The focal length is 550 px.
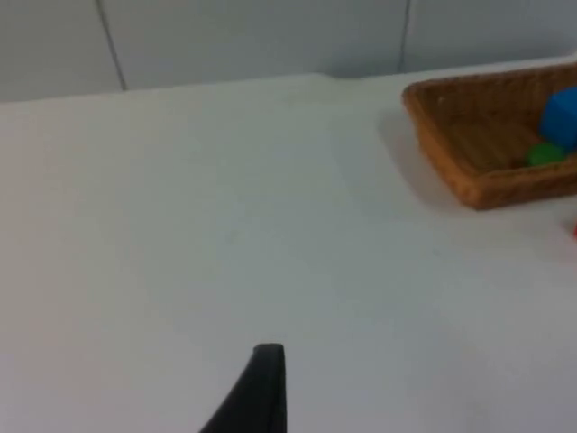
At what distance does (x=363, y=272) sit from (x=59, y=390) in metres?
0.286

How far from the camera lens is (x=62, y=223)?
1.926ft

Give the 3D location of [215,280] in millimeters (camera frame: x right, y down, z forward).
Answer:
(-73, 53, 532)

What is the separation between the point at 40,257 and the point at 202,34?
0.356 m

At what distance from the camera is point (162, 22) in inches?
27.77

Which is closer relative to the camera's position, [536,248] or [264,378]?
[264,378]

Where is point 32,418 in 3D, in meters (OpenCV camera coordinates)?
(-0.202, 0.149, 0.435)

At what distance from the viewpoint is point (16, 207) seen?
603 mm

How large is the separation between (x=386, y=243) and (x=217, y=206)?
0.612ft

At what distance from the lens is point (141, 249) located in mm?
560

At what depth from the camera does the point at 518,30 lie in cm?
81.5

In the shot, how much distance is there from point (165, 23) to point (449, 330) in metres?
0.509

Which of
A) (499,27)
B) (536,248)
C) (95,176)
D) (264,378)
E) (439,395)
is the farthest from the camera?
(499,27)

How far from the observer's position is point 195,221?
0.589 metres

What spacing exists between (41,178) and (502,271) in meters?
0.510

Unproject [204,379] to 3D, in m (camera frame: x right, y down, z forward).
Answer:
(-0.072, 0.126, 0.458)

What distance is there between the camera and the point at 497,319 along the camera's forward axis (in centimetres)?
50.2

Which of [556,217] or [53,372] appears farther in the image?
[556,217]

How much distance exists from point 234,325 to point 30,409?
0.571 feet

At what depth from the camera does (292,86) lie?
778mm

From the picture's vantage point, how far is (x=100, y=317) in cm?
50.2

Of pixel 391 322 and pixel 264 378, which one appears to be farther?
pixel 391 322

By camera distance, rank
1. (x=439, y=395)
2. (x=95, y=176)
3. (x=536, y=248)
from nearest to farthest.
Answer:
(x=439, y=395) → (x=536, y=248) → (x=95, y=176)
